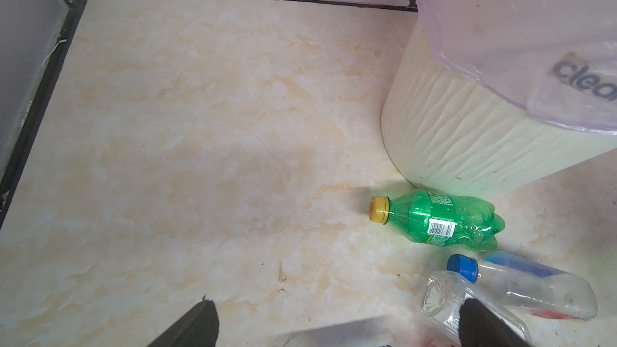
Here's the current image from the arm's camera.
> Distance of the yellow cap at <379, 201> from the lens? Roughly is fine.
approx. 12 inches
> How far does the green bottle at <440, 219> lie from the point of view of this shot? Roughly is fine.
approx. 12 inches
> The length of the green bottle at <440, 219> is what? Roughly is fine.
approx. 6 inches
